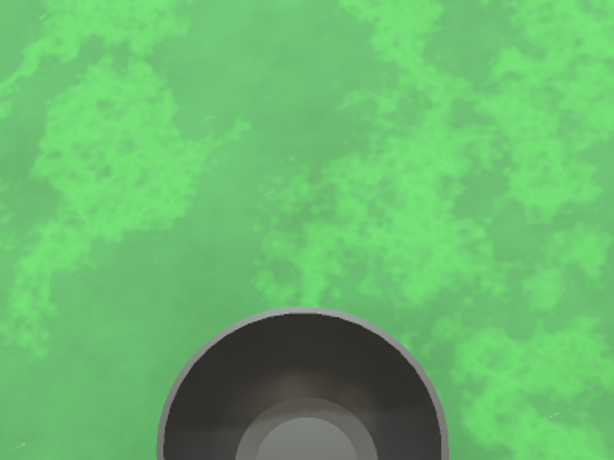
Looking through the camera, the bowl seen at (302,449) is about 482 mm away.
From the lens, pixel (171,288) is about 524 mm away.
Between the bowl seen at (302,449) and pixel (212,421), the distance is 43 mm.
